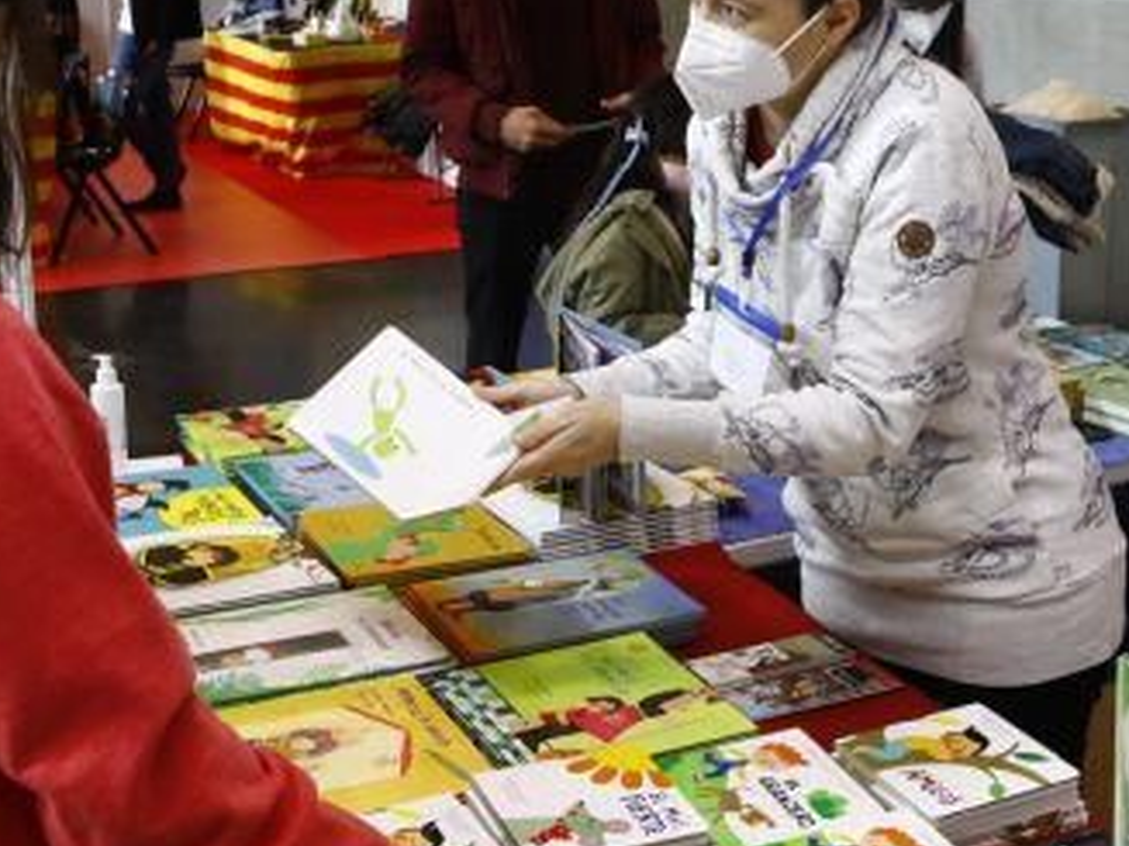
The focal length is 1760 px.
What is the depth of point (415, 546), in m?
1.962
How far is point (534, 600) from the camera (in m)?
1.817
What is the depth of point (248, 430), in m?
2.375
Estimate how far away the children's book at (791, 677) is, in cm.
169.4
